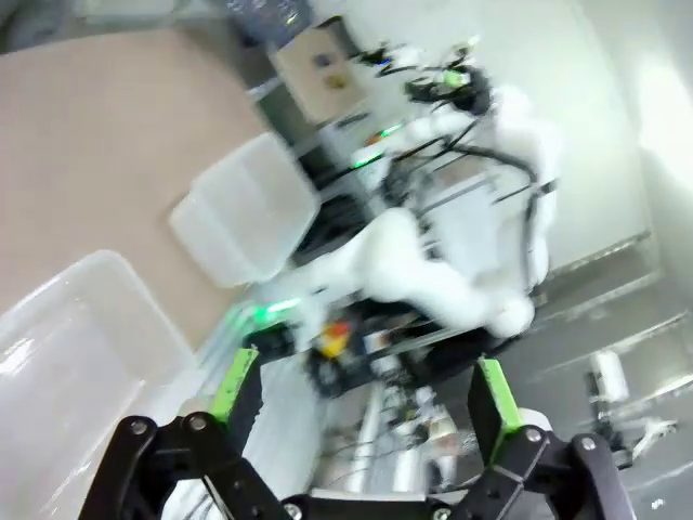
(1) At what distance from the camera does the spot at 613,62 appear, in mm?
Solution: I'd estimate 2185 mm.
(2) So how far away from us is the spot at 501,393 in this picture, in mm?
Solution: About 117 mm.
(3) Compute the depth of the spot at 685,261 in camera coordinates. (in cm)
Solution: It's about 216.7 cm away.
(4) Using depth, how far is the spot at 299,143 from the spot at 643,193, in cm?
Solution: 292.9 cm or so.
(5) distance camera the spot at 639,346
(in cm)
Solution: About 237.0 cm.
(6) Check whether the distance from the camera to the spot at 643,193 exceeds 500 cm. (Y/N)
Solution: N
